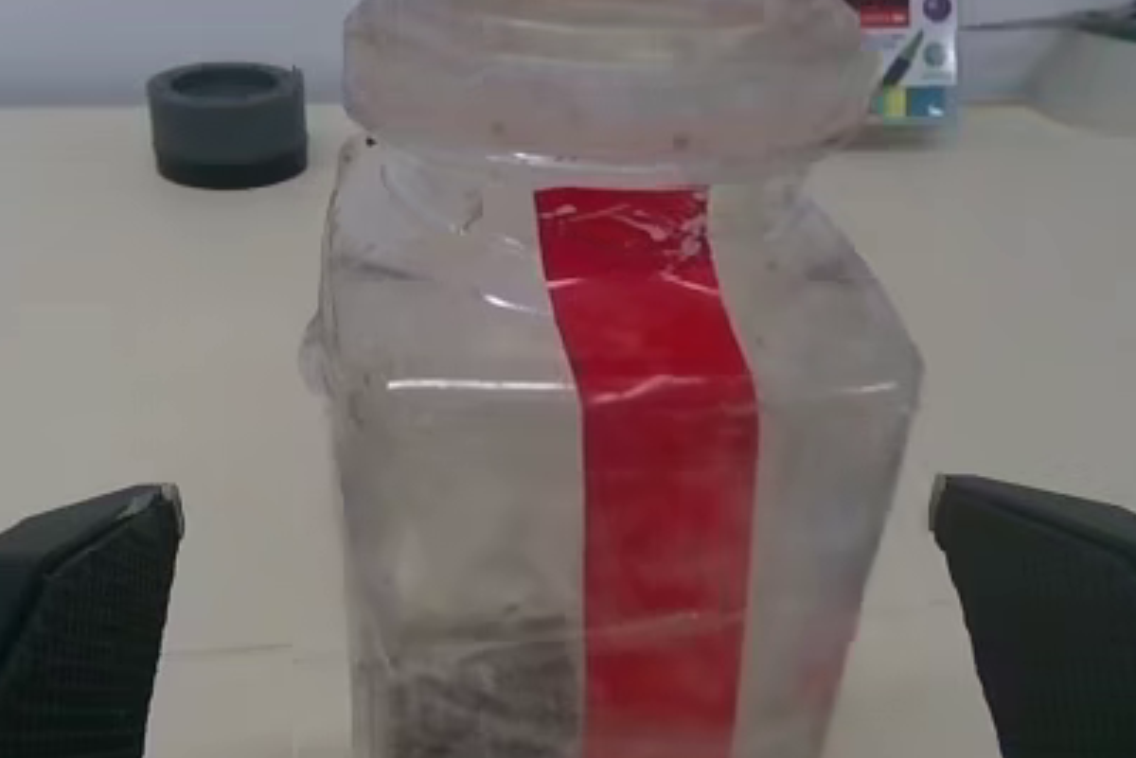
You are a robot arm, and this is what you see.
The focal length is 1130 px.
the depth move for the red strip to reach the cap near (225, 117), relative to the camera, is farther
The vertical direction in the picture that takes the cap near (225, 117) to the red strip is down.
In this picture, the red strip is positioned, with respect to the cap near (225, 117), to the right.
